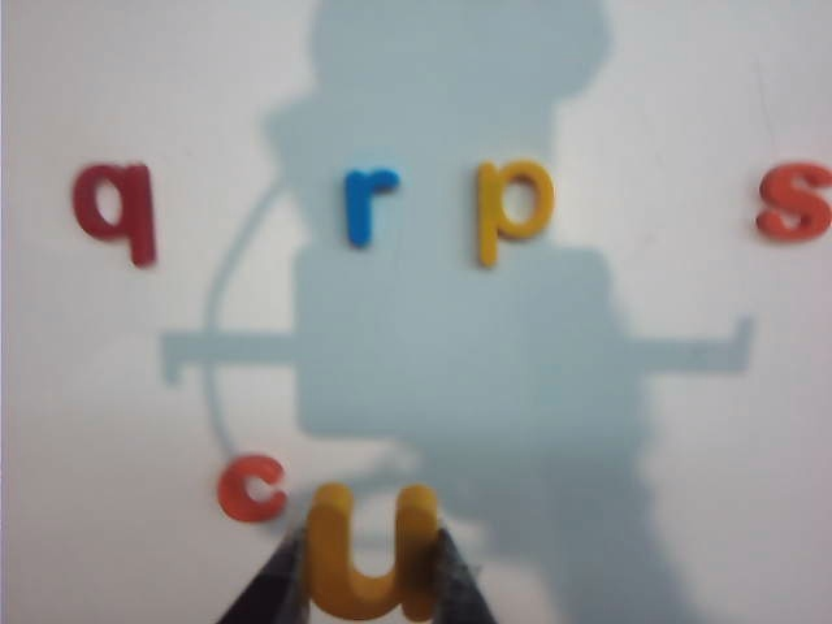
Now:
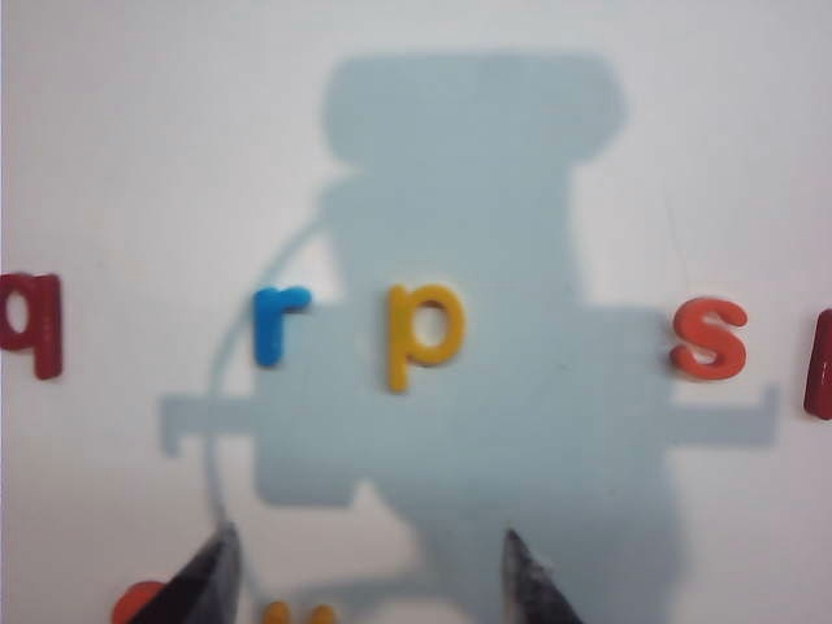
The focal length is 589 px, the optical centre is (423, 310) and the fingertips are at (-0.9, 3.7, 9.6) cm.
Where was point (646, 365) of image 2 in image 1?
[733, 231]
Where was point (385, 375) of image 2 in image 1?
[475, 251]
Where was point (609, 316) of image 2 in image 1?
[696, 184]
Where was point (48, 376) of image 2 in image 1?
[143, 265]
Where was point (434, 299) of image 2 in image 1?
[524, 174]
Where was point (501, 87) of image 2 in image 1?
out of view
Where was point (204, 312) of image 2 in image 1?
[296, 197]
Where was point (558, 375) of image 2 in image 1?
[646, 245]
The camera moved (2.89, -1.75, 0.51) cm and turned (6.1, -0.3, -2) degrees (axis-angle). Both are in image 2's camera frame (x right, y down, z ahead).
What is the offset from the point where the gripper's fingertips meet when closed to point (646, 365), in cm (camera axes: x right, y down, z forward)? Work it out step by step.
In image 1: (733, 231)
Lens distortion: small
Corrected for the turn = (733, 231) rotated by (-6.1, 0.3, 2) degrees = (736, 305)
Shift in x = 736 - 646 = 90 px
Pixels from centre = 736 - 423 = 313 px
Depth = (focal length * move right - pixels from centre * move ahead) / shift = (589 * 2.89 - 313 * 0.51) / 90 = (1702.21 - 159.63) / 90 = 1542.58 / 90 = 17.1 cm
Right of the camera = (x - centre x) * depth / focal length = (646 - 423) * 17.1 / 589 = 6.5 cm
Down from the camera = (y - centre y) * depth / focal length = (365 - 310) * 17.1 / 589 = 1.6 cm
From the fingertips = (right, down, depth) - fingertips = (6.5, 1.6, 17.1) - (-0.9, 3.7, 9.6) = (7.4, -2.1, 7.5) cm
If I closed now, would that point be between the fingertips? no
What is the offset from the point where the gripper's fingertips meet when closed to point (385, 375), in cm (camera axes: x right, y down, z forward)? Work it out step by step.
In image 1: (475, 251)
Lens distortion: small
Corrected for the turn = (475, 251) rotated by (-6.1, 0.3, 2) degrees = (479, 316)
Shift in x = 479 - 385 = 94 px
Pixels from centre = 479 - 423 = 56 px
Depth = (focal length * move right - pixels from centre * move ahead) / shift = (589 * 2.89 - 56 * 0.51) / 94 = (1702.21 - 28.56) / 94 = 1673.65 / 94 = 17.8 cm
Right of the camera = (x - centre x) * depth / focal length = (385 - 423) * 17.8 / 589 = -1.1 cm
Down from the camera = (y - centre y) * depth / focal length = (375 - 310) * 17.8 / 589 = 2.0 cm
From the fingertips = (right, down, depth) - fingertips = (-1.1, 2.0, 17.8) - (-0.9, 3.7, 9.6) = (-0.2, -1.7, 8.2) cm
If I closed now, would that point be between the fingertips? no
